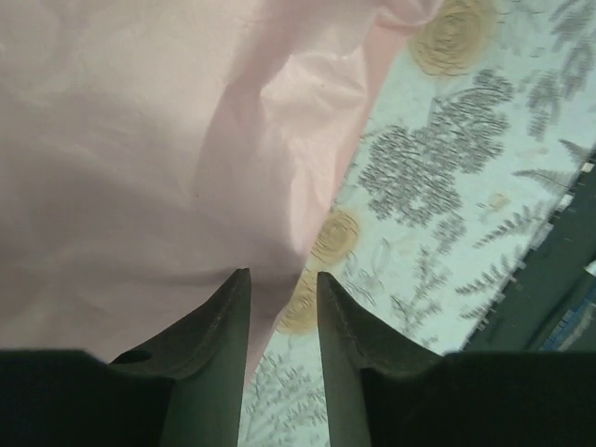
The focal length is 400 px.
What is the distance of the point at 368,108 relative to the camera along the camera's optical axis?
6.23 inches

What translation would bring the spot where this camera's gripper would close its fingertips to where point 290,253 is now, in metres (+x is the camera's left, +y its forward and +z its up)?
(-0.001, 0.016, 0.008)

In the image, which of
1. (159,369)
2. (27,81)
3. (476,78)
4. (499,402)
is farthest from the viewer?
(476,78)

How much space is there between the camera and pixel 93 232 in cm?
16.1

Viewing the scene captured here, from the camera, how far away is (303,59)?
0.476 feet

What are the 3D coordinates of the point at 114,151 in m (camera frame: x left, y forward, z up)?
(0.069, 0.149, 0.027)

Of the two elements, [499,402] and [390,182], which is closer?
[499,402]

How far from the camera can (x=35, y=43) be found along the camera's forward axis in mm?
134

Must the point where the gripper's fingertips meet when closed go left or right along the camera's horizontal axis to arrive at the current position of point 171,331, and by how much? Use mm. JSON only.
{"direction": "left", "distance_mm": 24}

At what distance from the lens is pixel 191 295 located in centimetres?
17.6

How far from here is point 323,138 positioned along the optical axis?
154 millimetres

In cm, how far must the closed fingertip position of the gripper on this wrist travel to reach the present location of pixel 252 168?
4.3

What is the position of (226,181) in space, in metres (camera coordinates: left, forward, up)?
(0.028, 0.154, 0.016)

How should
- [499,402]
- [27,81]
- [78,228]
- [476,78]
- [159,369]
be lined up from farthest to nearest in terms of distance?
[476,78] > [78,228] > [27,81] > [159,369] > [499,402]

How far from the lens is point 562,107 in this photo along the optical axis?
0.650 ft

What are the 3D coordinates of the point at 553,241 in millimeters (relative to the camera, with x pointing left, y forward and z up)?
(-147, 231, -10)

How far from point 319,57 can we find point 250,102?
0.03 meters

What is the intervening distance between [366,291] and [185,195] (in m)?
0.11

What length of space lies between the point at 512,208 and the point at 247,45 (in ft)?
0.53

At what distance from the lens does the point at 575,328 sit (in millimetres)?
262

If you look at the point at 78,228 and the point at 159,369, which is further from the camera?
the point at 78,228

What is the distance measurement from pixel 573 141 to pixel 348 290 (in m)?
0.14

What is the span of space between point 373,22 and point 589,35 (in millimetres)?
112

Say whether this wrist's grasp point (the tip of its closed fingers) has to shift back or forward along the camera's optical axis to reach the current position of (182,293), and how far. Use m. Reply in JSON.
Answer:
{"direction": "forward", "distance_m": 0.027}

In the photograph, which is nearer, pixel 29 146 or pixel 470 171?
pixel 29 146

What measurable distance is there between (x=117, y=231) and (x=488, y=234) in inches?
7.36

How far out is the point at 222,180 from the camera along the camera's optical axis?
0.15 meters
